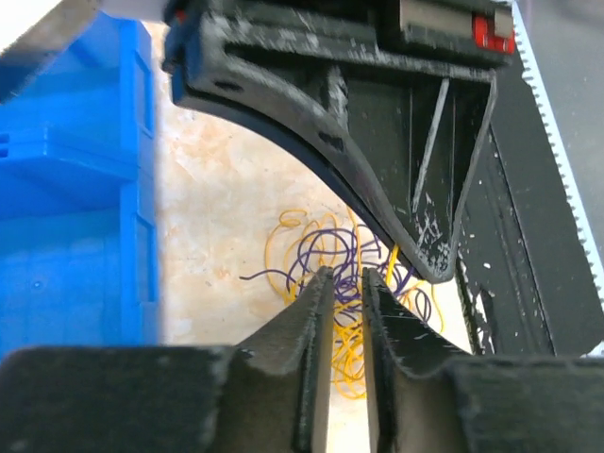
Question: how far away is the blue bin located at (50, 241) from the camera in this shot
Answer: 369 millimetres

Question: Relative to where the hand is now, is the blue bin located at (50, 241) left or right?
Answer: left

